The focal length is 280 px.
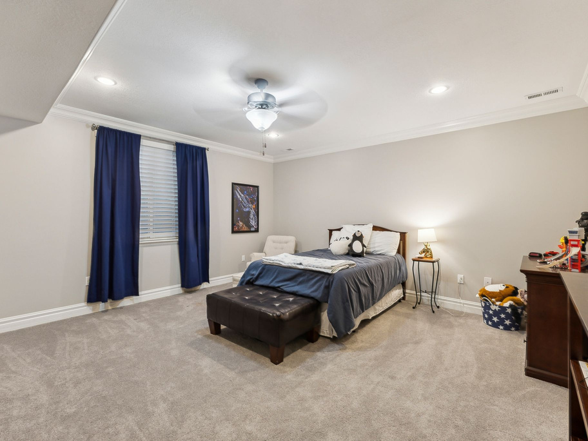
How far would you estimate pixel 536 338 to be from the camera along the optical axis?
2118 mm

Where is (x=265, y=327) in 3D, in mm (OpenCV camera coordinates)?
(-241, 908, 2369)

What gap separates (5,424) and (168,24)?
2.65m

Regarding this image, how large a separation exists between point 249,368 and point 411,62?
282 cm

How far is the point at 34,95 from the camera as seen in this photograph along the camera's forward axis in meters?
2.46

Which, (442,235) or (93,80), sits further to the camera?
(442,235)

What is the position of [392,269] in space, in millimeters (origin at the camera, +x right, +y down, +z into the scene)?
(1278, 636, 3613)

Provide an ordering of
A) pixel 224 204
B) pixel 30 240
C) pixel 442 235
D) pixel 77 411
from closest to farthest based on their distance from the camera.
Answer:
pixel 77 411 → pixel 30 240 → pixel 442 235 → pixel 224 204

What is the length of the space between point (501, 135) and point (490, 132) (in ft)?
0.40

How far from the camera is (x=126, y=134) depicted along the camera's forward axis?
380cm

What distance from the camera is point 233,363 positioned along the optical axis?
91.9 inches

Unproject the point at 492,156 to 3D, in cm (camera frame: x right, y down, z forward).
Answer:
(246, -79, 347)

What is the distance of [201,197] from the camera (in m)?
4.63

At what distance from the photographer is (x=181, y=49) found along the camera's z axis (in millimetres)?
2123

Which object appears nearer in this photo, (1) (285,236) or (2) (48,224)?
(2) (48,224)

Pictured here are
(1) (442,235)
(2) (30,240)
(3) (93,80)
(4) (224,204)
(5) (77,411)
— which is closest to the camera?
(5) (77,411)

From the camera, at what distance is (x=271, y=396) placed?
1907mm

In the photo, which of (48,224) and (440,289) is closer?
(48,224)

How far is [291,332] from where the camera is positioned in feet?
7.91

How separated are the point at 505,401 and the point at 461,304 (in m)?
2.00

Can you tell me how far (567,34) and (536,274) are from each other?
171 cm

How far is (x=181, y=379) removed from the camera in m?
2.11

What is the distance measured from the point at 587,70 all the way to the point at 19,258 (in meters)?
5.79
